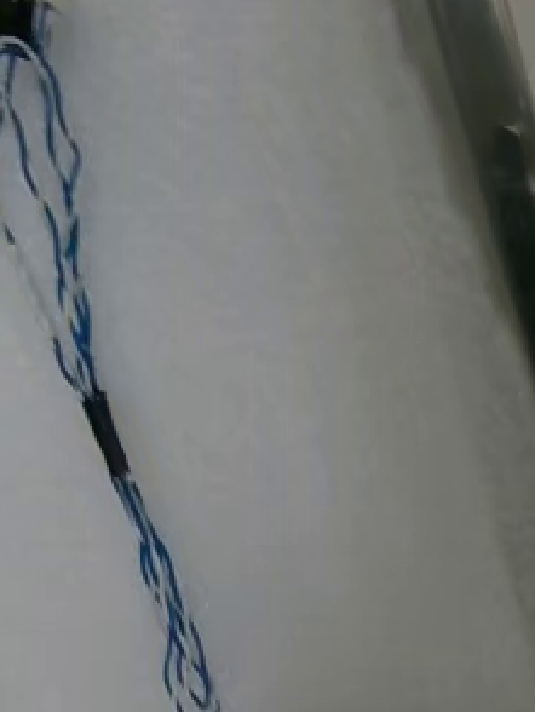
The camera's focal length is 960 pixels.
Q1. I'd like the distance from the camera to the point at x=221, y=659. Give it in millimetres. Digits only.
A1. 213

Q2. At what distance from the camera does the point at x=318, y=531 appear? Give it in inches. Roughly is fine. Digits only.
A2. 8

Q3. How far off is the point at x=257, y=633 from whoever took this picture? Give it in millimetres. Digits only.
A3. 211

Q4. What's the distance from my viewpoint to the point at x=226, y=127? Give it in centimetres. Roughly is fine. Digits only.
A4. 20

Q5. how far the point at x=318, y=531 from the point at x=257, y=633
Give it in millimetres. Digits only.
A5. 28

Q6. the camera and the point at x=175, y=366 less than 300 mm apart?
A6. Yes.

